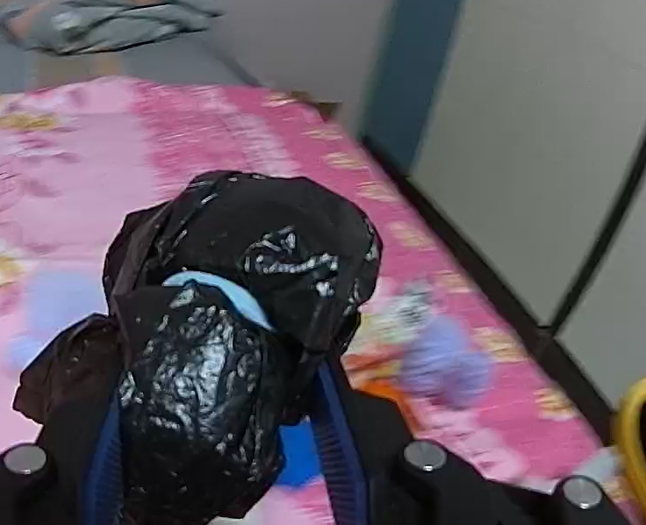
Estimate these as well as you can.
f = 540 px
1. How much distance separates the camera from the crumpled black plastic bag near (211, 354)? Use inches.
3.8 inches
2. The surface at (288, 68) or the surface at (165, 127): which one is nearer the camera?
the surface at (165, 127)
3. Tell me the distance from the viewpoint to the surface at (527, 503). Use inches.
3.0 inches
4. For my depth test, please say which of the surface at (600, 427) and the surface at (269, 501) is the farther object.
the surface at (600, 427)
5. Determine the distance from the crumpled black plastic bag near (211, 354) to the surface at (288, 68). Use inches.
72.1 inches
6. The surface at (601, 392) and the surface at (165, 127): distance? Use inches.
41.4 inches
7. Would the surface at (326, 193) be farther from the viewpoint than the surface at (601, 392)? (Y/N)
N
